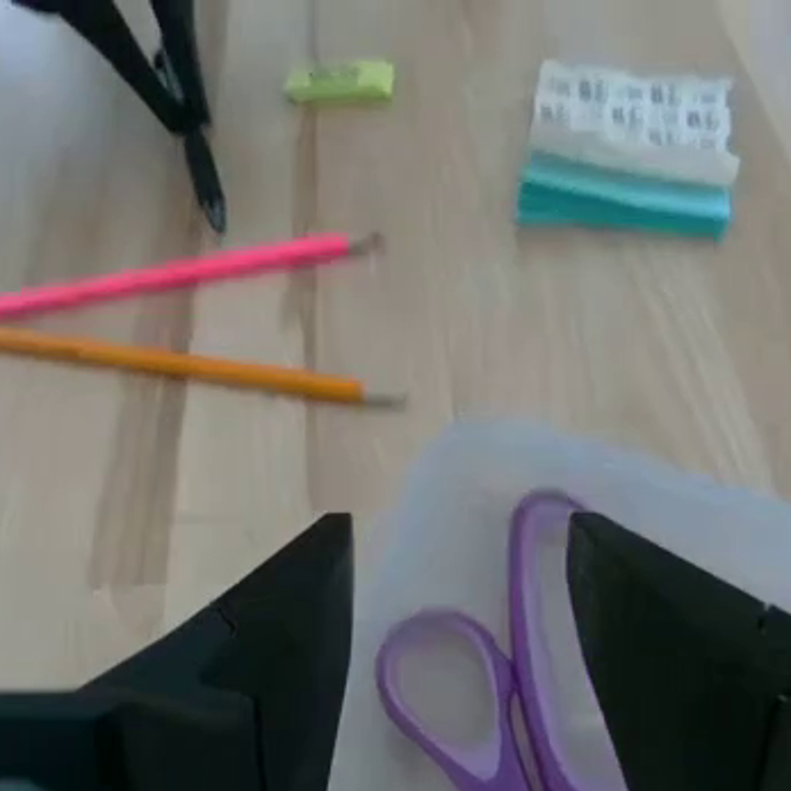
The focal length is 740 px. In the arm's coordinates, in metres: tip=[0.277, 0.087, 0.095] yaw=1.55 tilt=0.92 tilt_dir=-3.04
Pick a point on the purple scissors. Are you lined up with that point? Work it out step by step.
Purple scissors: at (516, 662)
Where the gripper would land if lowered vertically: (489, 681)
Error right in the picture ~ 0.007 m
Error up in the picture ~ 0.006 m
Picture right, in the arm's axes = (cos(yaw), sin(yaw)) = (cos(1.55), sin(1.55)) = (0.021, 1.000)
Picture up, in the arm's axes = (-sin(yaw), cos(yaw)) = (-1.000, 0.021)
Move = error right * picture right + error up * picture up = 0.007 * (0.021, 1.000) + 0.006 * (-1.000, 0.021) = (-0.006, 0.007) m
New position = tip + move = (0.277, 0.087) + (-0.006, 0.007) = (0.271, 0.094) m
Distance to move = sqrt((-0.006)**2 + 0.007**2) = 0.009 m
Lined up (within 0.02 m)? 0.009 < 0.02, so yes
